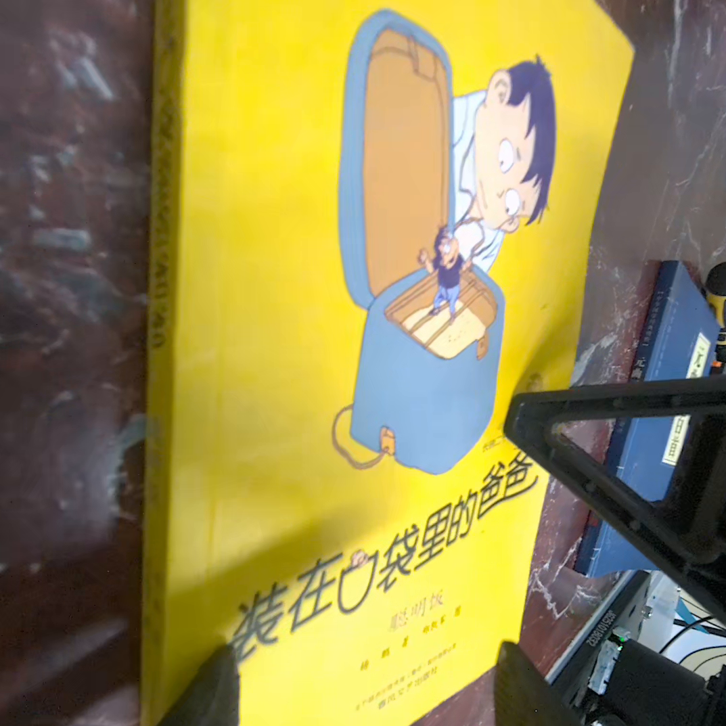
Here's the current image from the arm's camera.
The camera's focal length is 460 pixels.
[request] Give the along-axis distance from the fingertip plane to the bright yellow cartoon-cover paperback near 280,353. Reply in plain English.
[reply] The gripper's remaining advance to be level with the bright yellow cartoon-cover paperback near 280,353 is 1.0 inches.
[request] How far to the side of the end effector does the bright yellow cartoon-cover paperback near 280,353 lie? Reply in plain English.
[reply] Measured left/right from the fingertips, the bright yellow cartoon-cover paperback near 280,353 sits 0.7 inches left.
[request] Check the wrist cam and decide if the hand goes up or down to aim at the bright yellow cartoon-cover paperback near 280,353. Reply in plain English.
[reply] To point straight at the bright yellow cartoon-cover paperback near 280,353, the robot's hand shifts in its camera picture up.
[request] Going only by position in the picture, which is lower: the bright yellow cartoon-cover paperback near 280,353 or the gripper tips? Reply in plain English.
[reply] In the picture, the gripper tips appear lower than the bright yellow cartoon-cover paperback near 280,353.
